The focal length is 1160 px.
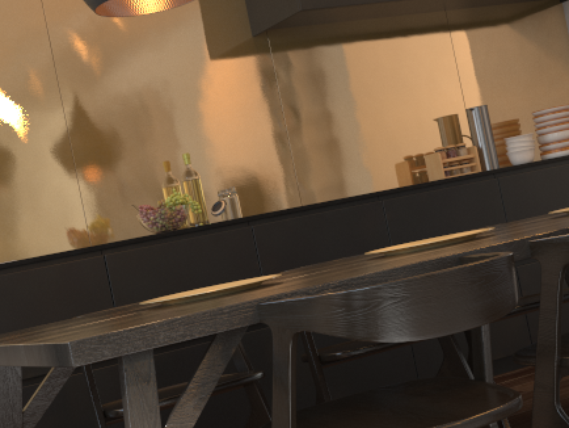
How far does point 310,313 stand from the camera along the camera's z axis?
6.98ft

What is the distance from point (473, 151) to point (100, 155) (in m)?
1.91

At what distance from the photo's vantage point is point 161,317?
89.1 inches

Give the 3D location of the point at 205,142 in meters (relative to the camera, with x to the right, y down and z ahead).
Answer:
(-0.36, -0.33, 5.30)

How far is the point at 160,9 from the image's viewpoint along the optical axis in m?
2.97

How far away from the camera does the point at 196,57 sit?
17.5 ft

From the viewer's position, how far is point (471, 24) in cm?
612

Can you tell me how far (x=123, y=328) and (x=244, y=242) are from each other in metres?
2.45

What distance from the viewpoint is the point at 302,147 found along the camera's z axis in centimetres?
555

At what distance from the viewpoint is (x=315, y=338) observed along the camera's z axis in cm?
466

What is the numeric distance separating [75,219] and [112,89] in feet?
1.99

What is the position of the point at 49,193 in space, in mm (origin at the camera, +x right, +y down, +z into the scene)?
(-1006, -87, 4920)

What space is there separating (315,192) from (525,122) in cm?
137

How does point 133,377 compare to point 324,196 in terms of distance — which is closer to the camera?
point 133,377

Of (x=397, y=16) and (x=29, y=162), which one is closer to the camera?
(x=29, y=162)

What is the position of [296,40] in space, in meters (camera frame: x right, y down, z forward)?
(0.06, -0.84, 5.60)

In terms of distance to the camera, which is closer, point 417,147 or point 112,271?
point 112,271

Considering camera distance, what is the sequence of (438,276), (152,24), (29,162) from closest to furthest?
(438,276)
(29,162)
(152,24)

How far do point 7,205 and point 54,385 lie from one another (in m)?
1.93

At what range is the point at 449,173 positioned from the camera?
5.74 metres

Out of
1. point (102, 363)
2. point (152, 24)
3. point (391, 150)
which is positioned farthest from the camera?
point (391, 150)

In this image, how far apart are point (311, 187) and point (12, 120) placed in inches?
57.8

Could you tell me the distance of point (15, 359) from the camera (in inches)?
93.2
